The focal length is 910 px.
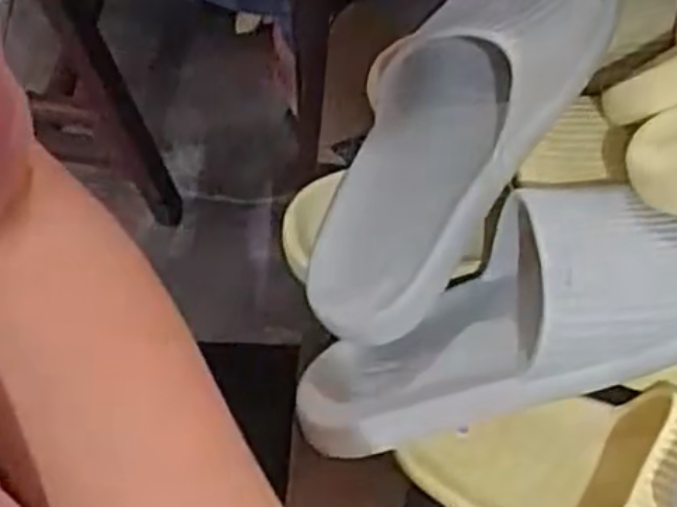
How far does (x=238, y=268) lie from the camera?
1143 mm

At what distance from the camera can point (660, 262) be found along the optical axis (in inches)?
17.20

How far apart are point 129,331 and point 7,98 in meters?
0.09

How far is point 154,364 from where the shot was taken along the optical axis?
0.31 m

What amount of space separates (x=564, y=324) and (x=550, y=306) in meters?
0.01

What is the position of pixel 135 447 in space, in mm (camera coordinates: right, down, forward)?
(-69, 66, 311)

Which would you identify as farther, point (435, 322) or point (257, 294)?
point (257, 294)

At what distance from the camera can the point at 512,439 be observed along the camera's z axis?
0.50 metres

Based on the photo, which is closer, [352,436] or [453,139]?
[352,436]

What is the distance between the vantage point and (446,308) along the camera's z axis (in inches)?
20.56

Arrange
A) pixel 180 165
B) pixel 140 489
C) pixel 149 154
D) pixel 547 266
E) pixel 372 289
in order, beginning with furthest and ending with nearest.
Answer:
pixel 180 165 > pixel 149 154 > pixel 372 289 > pixel 547 266 > pixel 140 489

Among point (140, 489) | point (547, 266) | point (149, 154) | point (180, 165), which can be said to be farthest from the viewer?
point (180, 165)

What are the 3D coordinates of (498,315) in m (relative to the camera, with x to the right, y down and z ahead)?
(0.089, 0.035, 0.503)

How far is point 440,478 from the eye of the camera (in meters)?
0.50

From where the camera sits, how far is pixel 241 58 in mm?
1290

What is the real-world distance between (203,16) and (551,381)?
94.3 cm

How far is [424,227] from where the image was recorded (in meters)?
0.51

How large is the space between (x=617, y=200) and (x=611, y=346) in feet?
0.26

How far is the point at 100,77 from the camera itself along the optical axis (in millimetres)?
1000

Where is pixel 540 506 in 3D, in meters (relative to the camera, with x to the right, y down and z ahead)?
(0.108, 0.135, 0.479)

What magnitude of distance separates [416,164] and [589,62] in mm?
128

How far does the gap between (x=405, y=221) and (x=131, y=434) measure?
24.7 cm

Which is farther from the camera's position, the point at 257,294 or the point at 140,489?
the point at 257,294
